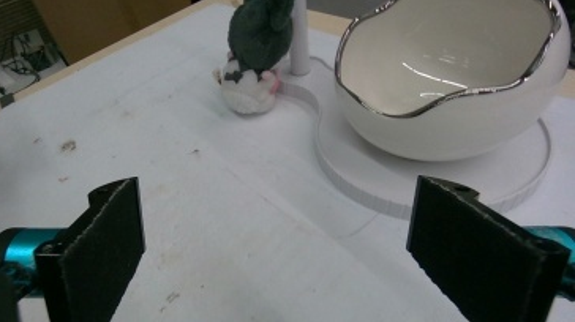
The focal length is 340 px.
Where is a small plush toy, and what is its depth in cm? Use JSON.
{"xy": [259, 27], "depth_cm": 29.0}
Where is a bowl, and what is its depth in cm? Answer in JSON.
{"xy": [452, 59], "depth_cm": 26.3}
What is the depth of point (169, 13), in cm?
183.3
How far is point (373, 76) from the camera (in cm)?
28.0
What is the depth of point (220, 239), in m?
0.254
